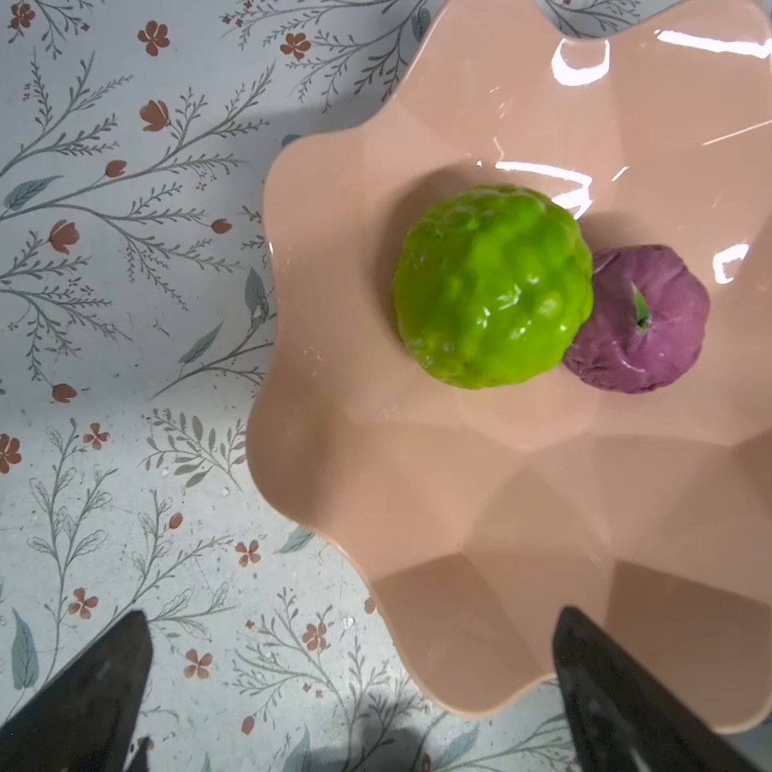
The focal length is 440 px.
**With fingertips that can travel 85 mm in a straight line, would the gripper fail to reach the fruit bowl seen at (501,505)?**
Yes

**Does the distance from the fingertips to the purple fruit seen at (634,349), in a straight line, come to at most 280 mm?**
Yes

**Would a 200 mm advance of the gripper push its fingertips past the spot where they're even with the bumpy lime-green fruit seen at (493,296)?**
Yes

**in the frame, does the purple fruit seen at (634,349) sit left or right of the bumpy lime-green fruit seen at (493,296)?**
right

